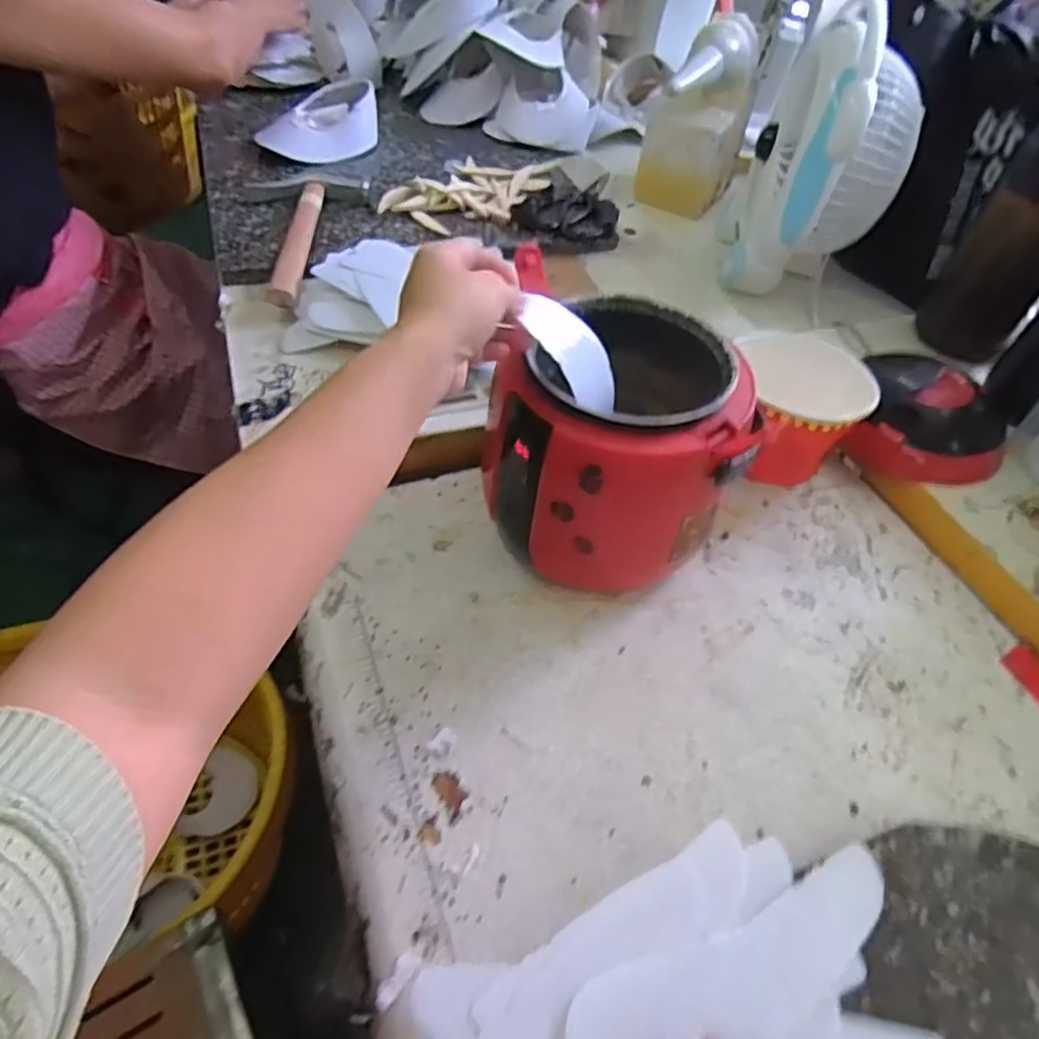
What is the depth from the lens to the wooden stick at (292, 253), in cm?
72.6
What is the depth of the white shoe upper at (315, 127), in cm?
90.8
